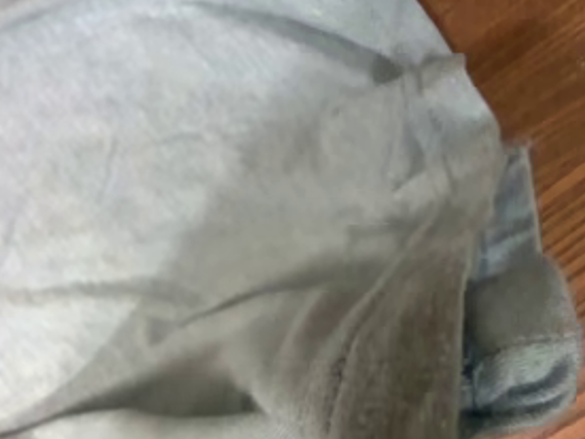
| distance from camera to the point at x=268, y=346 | 27 cm |
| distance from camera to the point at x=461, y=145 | 22 cm |
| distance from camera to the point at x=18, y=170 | 31 cm |
